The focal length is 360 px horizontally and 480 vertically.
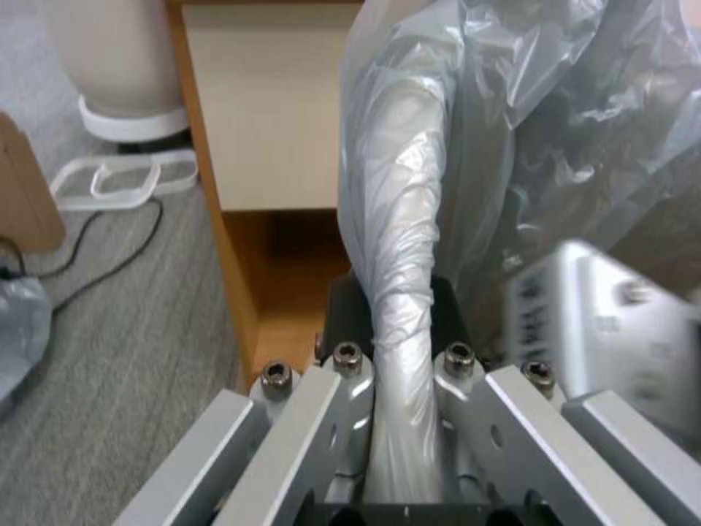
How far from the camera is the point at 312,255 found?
64.6 cm

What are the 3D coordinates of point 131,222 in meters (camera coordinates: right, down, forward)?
(-0.499, -0.070, 0.806)

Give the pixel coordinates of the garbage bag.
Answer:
(398, 242)

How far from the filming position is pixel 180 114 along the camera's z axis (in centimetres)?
94.4

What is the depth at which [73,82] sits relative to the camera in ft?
2.84

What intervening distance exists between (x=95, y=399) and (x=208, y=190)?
0.38 metres

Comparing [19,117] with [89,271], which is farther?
[19,117]

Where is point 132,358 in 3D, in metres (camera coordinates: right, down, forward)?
(-0.365, 0.119, 0.591)

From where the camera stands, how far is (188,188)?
0.89m

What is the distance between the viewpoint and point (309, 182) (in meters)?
0.35

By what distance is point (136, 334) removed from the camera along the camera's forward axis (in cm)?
62.0

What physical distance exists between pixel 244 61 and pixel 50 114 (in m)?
1.24

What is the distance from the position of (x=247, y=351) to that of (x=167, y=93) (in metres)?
0.67

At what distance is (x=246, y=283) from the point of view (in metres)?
0.47

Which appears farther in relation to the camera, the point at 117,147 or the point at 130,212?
the point at 117,147

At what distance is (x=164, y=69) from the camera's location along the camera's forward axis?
86.6 cm

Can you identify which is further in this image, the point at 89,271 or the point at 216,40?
the point at 89,271

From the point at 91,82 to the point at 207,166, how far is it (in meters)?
0.74
